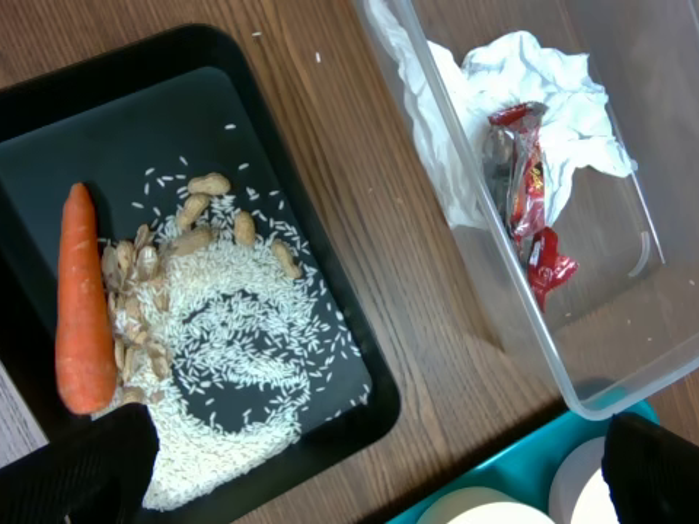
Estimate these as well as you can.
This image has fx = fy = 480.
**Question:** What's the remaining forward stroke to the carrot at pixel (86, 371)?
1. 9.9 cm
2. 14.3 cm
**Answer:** 2

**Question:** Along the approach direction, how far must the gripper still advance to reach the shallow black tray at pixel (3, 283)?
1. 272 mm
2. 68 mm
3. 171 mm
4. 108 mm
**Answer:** 3

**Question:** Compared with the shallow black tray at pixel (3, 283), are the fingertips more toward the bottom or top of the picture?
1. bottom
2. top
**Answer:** 1

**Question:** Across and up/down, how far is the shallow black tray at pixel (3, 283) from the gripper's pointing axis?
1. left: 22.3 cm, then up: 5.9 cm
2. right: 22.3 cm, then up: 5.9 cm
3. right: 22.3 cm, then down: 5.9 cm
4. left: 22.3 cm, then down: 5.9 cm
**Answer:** 4

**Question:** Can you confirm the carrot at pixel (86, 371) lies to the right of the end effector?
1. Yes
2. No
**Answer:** 2

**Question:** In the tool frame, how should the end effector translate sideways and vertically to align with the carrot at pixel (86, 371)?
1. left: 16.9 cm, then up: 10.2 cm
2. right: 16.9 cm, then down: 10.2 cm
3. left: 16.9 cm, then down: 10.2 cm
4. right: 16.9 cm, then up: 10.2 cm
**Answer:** 3

